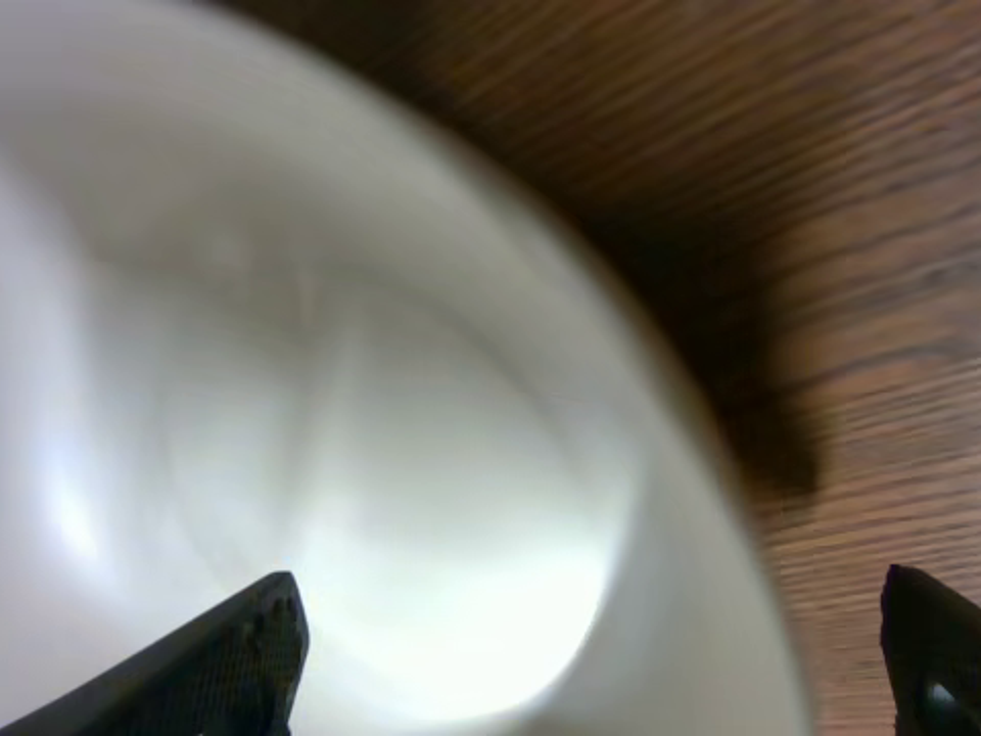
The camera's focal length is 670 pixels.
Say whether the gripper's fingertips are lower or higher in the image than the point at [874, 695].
Higher
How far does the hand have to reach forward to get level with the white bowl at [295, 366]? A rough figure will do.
5 centimetres
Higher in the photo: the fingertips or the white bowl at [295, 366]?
The white bowl at [295, 366]
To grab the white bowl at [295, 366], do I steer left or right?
Left
